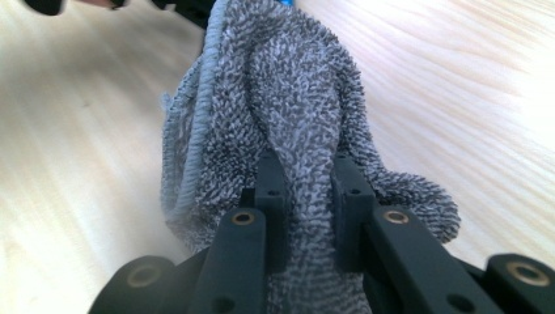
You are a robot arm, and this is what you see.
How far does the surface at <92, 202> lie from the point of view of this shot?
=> About 17.3 centimeters from the camera.
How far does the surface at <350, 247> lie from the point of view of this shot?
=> About 7.3 centimeters from the camera.
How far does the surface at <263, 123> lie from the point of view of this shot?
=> About 9.5 centimeters from the camera.
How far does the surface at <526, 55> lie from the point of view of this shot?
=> About 18.7 centimeters from the camera.
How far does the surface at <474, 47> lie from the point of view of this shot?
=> About 19.3 centimeters from the camera.
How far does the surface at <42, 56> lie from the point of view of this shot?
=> About 23.1 centimeters from the camera.
